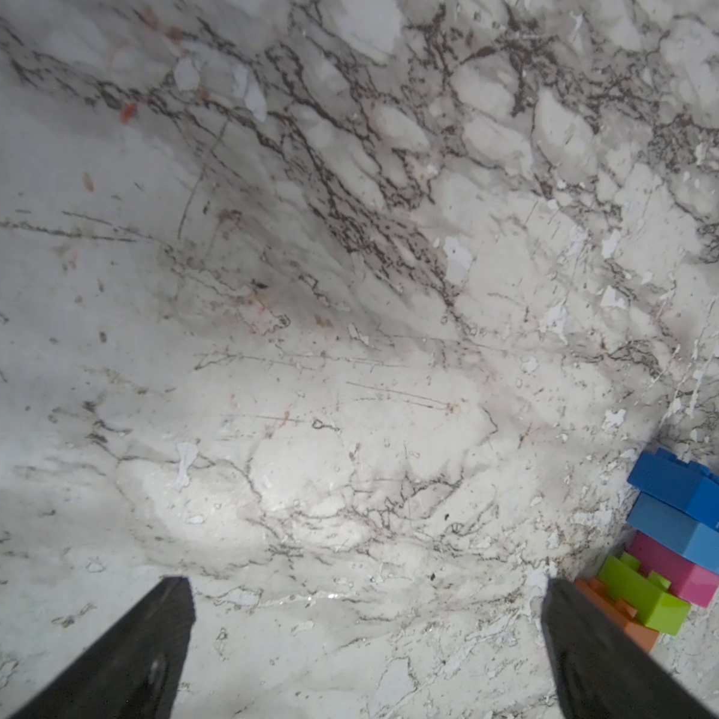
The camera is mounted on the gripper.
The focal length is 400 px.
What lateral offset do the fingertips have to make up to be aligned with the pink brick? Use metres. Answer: 0.170 meters to the right
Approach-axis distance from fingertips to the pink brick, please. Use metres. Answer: around 0.083 meters
